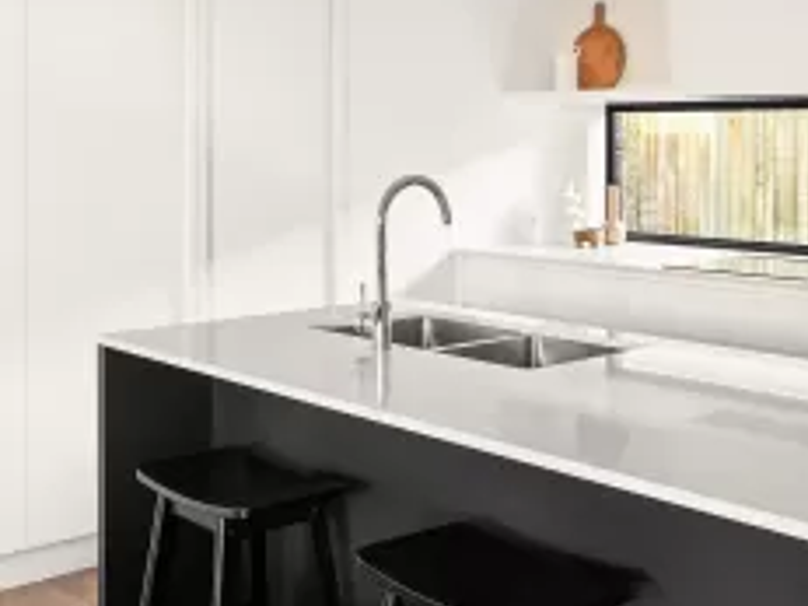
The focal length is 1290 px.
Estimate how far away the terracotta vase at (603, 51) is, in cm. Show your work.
Edges: (597, 1), (603, 91)
Real size ~ 37.2 cm
Apparent size = sqrt((603 - 597)**2 + (91 - 1)**2) = 90 px
Distance = focal length * real size / apparent size = 1290 * 37.2 / 90 = 533.2 cm
